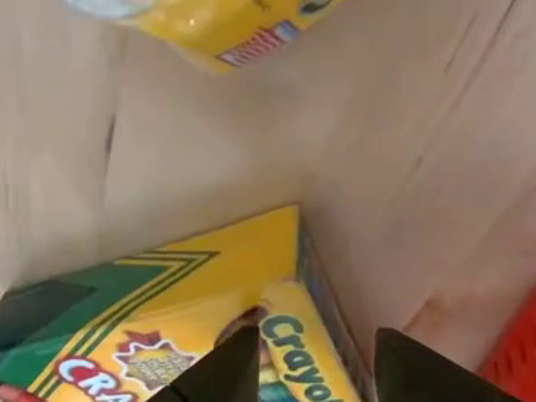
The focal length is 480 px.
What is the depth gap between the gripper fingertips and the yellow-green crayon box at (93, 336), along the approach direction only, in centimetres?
0.7 centimetres

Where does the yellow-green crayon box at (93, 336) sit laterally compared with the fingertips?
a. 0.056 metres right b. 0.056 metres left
b

